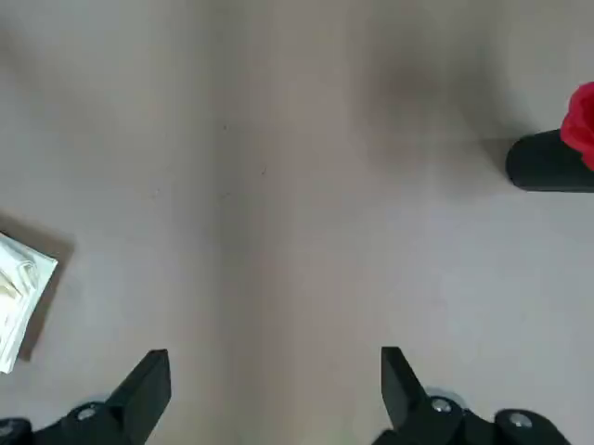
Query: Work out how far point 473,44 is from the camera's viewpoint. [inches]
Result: 23.0
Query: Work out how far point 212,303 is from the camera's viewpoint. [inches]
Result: 25.2
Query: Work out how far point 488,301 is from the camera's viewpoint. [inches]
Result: 24.9
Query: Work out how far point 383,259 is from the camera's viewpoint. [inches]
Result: 24.7
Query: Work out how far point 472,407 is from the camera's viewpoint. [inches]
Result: 25.7
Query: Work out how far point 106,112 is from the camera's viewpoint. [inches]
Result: 23.9
